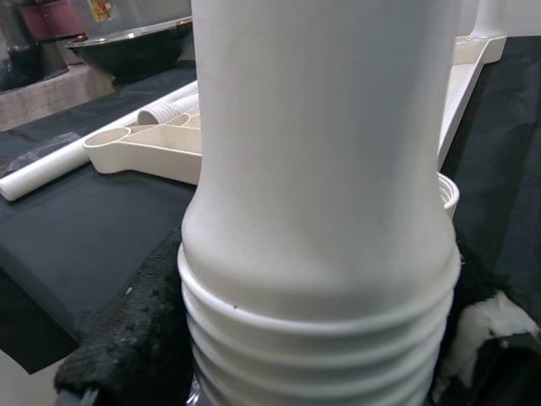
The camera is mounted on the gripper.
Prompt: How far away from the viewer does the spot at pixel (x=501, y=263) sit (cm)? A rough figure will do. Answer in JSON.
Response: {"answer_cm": 20}

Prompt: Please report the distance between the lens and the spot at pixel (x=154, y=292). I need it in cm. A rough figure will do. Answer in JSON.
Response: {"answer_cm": 6}

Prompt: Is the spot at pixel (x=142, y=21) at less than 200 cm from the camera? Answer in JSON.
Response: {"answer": true}

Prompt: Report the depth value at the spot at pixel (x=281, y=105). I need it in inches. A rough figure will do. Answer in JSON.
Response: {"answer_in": 2}

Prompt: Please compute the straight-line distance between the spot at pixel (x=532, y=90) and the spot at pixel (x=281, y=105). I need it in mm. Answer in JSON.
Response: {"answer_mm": 486}

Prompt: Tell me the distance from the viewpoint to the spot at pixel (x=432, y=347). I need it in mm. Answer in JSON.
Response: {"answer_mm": 61}

